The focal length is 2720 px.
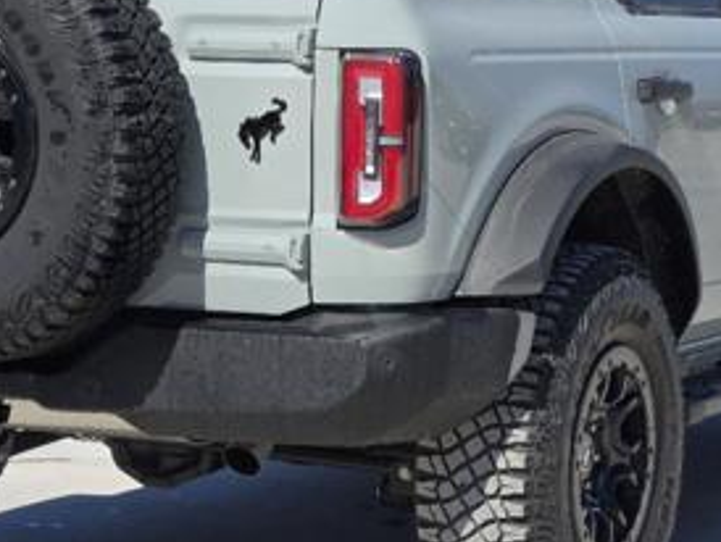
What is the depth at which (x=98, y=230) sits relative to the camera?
5367 millimetres

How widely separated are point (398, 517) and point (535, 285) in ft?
7.03

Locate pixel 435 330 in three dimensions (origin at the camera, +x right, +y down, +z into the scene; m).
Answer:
(0.15, 0.12, 5.56)

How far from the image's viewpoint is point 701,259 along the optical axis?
6784mm

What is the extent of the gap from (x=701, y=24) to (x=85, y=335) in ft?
6.83

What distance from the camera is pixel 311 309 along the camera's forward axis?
222 inches

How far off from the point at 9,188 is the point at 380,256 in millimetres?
766

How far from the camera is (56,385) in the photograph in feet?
18.5

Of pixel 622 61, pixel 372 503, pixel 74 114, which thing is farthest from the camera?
pixel 372 503

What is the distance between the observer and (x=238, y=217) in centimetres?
565

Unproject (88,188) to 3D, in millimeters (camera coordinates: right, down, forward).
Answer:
(-538, -164, 5367)

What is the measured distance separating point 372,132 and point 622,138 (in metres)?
1.01

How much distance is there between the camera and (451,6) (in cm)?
574

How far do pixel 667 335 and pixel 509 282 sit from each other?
76 centimetres

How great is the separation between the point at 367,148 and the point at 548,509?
913mm

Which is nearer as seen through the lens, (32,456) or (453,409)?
(453,409)

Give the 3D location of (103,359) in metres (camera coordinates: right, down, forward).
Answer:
(-0.53, 0.18, 5.64)

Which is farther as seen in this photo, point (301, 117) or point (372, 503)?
point (372, 503)

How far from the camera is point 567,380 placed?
232 inches

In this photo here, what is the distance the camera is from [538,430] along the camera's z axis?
583 centimetres

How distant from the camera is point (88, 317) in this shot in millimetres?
5482

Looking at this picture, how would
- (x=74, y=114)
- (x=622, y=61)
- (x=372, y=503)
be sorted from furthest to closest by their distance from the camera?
1. (x=372, y=503)
2. (x=622, y=61)
3. (x=74, y=114)

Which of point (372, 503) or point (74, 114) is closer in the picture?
point (74, 114)
